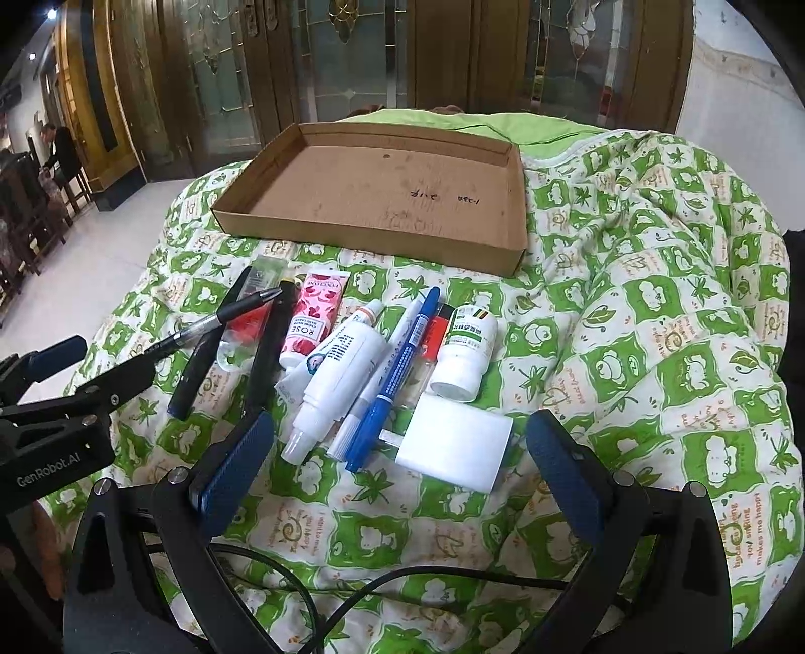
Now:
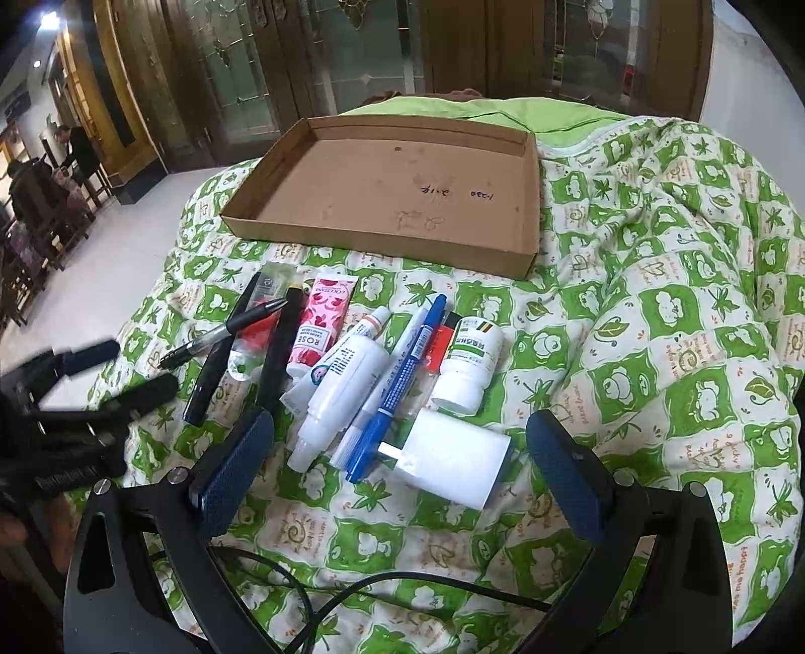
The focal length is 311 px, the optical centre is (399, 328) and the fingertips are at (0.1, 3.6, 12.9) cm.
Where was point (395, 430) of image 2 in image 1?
[393, 419]
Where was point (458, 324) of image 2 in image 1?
[454, 314]
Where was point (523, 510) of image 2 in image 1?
[530, 491]
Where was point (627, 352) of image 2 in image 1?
[616, 337]
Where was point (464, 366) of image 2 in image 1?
[463, 350]
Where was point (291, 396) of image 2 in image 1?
[285, 384]
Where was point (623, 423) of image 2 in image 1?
[619, 399]
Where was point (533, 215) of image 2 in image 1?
[519, 215]
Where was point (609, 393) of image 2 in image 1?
[602, 374]
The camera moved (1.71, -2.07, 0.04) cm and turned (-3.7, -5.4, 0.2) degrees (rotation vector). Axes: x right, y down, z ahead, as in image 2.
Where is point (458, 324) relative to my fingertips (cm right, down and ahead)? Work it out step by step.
In image 1: (454, 314)
Lens distortion: small
Corrected for the turn = (454, 314) rotated by (3.7, 5.4, -0.2) degrees = (485, 293)
Shift in y = 293 − 324 = -31 px
Pixels from centre = 293 − 328 = -35 px
Depth = (focal length × move down − pixels from centre × move ahead) / shift = (311 × (-2.07) − (-35) × 0.04) / (-31) = (-643.77 − (-1.4)) / (-31) = -642.37 / (-31) = 20.7 cm
Right of the camera = (x − centre x) × depth / focal length = (458 − 399) × 20.7 / 311 = 3.9 cm
Down from the camera = (y − centre y) × depth / focal length = (324 − 328) × 20.7 / 311 = -0.3 cm
From the fingertips = (right, down, depth) − fingertips = (3.9, -0.3, 20.7) − (0.1, 3.6, 12.9) = (3.8, -3.9, 7.8) cm
Between the fingers? no
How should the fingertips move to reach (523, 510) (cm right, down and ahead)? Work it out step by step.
In image 1: (530, 491)
Lens distortion: noticeable, but triangulation still works here
Corrected for the turn = (530, 491) rotated by (3.7, 5.4, -0.2) degrees = (562, 472)
Shift in x = 562 − 523 = 39 px
Pixels from centre = 562 − 399 = 163 px
Depth = (focal length × move right − pixels from centre × move ahead) / shift = (311 × 1.71 − 163 × 0.04) / 39 = (531.81 − 6.52) / 39 = 525.29 / 39 = 13.5 cm
Right of the camera ≈ 6.6 cm
Down from the camera ≈ 9.6 cm
From the fingertips = (right, down, depth) − fingertips = (6.6, 9.6, 13.5) − (0.1, 3.6, 12.9) = (6.5, 6.0, 0.6) cm
Between the fingers? no
